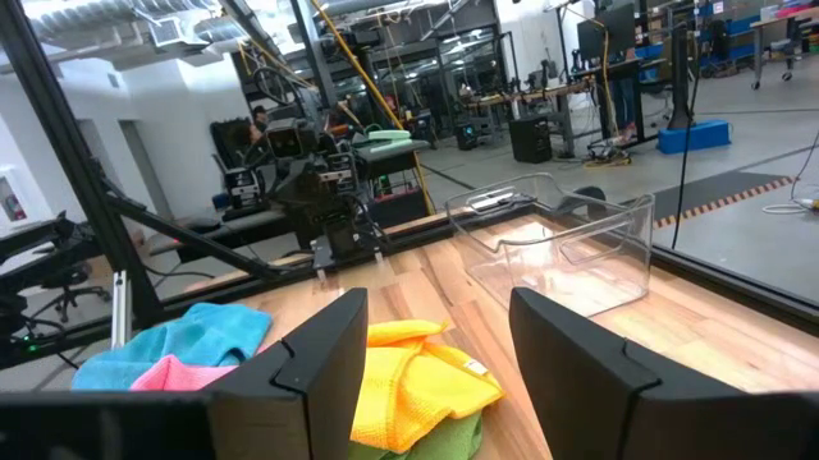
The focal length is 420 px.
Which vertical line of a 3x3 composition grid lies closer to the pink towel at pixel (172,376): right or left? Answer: left
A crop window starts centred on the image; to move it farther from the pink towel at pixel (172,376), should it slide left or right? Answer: right
